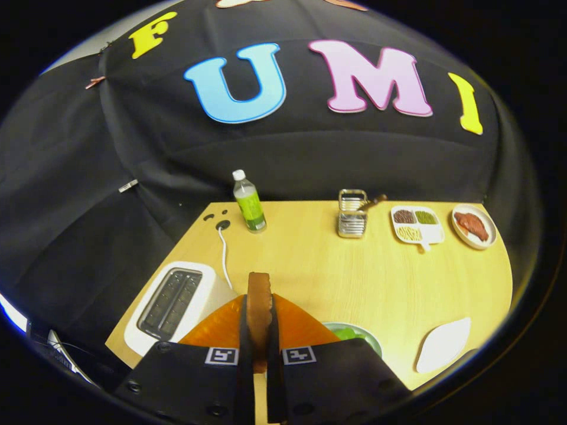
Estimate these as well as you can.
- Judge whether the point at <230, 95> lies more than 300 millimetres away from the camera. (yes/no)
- yes
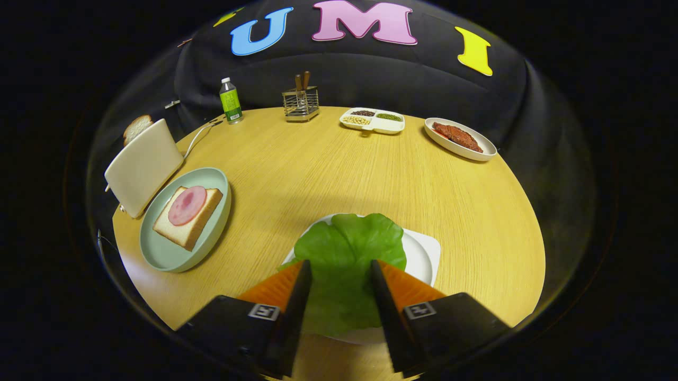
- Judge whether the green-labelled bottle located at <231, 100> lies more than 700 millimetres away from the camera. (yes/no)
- no
